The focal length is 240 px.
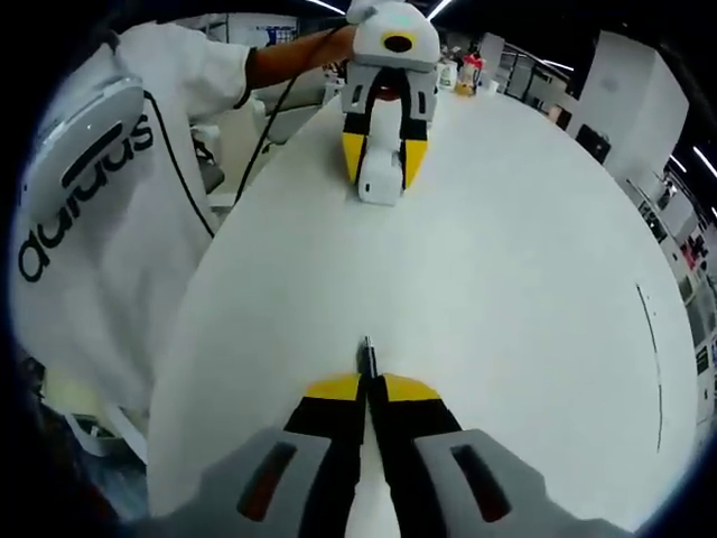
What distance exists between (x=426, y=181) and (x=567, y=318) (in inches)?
8.14

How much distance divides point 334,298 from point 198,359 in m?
0.10

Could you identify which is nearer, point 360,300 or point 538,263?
point 360,300

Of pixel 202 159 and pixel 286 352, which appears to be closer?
pixel 286 352

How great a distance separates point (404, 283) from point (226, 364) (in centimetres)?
13.2

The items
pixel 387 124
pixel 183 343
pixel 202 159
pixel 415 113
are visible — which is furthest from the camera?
pixel 202 159

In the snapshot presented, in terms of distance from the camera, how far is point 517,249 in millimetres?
200

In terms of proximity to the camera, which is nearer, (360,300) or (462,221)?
(360,300)

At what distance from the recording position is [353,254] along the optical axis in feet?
0.58

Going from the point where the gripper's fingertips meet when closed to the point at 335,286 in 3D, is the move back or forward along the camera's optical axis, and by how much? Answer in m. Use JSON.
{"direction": "forward", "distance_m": 0.031}

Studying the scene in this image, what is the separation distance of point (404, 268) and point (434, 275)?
0.02 metres

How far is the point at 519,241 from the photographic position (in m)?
0.21

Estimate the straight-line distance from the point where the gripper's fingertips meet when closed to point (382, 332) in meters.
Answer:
0.03

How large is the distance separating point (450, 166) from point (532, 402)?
0.920 feet

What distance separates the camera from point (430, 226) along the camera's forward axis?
0.20m

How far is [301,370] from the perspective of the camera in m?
0.12

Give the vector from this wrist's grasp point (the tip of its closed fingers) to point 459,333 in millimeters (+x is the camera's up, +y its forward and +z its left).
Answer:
(15, 20, -48)

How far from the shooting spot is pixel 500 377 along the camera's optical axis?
0.13m

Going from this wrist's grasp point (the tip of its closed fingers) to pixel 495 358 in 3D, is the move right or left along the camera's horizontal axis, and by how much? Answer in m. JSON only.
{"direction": "right", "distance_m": 0.074}

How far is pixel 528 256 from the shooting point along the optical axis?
0.20 metres

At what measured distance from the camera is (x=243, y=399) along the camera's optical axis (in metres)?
0.11

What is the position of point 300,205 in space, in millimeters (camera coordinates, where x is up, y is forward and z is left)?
(62, 202, 64)

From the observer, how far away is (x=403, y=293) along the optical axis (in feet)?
0.53

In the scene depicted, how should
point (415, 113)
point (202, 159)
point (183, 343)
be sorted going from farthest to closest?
point (202, 159) → point (415, 113) → point (183, 343)

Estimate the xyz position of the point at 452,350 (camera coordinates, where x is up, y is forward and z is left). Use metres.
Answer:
(-0.049, 0.140, -0.052)

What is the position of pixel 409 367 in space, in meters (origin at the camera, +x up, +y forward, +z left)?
(-0.056, 0.133, -0.023)

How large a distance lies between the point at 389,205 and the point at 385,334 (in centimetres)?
12.2
